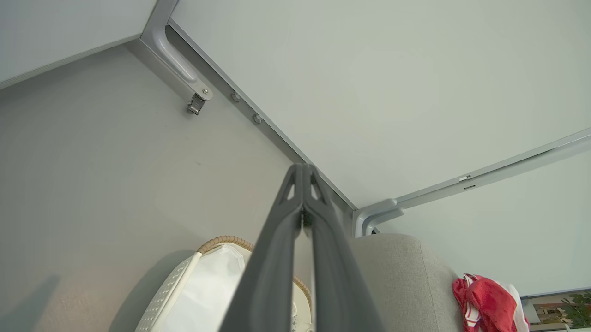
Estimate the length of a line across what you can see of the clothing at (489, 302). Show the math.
Physical span ≈ 12.7 cm
Edge pixels: (457, 302), (521, 302)
Span in pixels = 521 - 457 = 64 px
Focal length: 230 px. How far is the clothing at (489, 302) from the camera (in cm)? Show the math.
Distance from the camera = focal length × physical span / span in pixels = 230 × 12.7 / 64 = 45.6 cm
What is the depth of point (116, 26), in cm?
41.7
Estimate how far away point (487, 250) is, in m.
0.915
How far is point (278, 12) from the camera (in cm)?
53.5
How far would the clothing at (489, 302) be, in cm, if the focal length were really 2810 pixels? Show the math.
Distance from the camera = focal length × physical span / span in pixels = 2810 × 12.7 / 64 = 557.6 cm
